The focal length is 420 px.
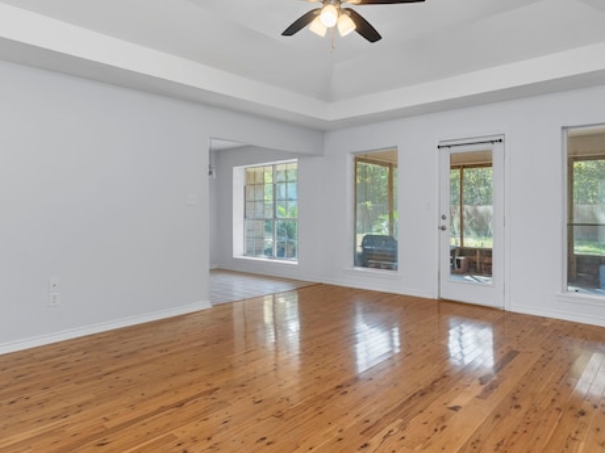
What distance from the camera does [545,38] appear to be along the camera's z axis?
3.64 m

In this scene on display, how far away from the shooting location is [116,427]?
7.75ft

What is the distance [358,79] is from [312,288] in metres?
3.06

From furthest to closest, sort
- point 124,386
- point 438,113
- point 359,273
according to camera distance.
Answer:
point 359,273
point 438,113
point 124,386

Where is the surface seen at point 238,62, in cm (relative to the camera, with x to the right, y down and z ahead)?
(-67, -176, 450)

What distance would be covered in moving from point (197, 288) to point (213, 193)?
422 cm

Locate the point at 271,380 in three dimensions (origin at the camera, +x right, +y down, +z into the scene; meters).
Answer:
(-0.20, 1.04, 2.91)

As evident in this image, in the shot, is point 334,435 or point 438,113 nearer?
point 334,435

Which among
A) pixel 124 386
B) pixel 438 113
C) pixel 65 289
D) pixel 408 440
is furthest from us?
pixel 438 113

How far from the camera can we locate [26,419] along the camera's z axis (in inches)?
98.3

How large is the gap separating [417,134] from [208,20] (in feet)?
9.78

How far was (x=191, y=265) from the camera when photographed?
4991 millimetres

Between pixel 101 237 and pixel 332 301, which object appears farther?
pixel 332 301

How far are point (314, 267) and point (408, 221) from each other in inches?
75.0

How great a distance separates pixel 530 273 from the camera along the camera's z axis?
450cm

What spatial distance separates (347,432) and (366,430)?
0.33 ft

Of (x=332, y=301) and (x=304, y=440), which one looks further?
(x=332, y=301)

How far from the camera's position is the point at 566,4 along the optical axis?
3.21 metres

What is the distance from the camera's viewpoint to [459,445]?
204 cm

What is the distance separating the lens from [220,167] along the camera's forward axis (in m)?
8.83

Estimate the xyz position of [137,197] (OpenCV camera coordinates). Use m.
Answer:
(-1.69, -0.31, 4.50)

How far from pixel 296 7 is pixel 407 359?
303cm

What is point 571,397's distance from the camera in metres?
2.49
